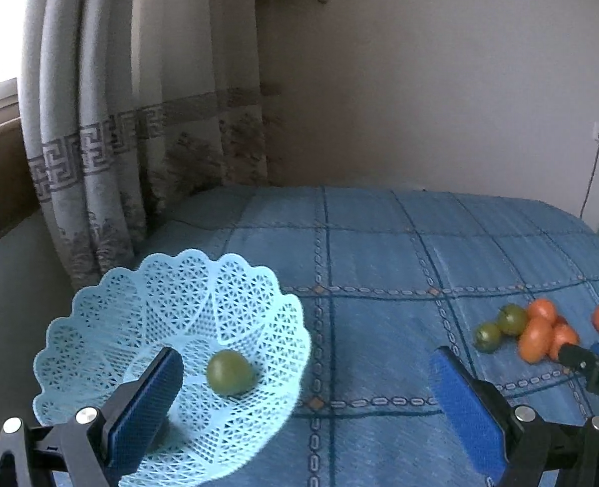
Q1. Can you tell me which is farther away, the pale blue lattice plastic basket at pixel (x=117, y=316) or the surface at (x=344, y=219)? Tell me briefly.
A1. The surface at (x=344, y=219), by depth.

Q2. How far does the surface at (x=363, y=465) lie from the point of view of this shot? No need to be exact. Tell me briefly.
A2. About 6 inches from the camera.

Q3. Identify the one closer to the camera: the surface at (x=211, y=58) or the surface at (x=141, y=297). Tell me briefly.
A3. I'd say the surface at (x=141, y=297).

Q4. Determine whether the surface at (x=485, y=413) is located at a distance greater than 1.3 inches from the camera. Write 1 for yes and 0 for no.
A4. 1

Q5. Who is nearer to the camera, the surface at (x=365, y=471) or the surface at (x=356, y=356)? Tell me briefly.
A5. It's the surface at (x=365, y=471).

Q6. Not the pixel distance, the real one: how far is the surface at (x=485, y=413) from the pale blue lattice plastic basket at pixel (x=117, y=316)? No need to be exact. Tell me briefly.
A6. My estimate is 11 inches.

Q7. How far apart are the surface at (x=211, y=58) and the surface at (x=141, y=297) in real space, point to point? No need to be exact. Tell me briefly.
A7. About 19 inches apart.

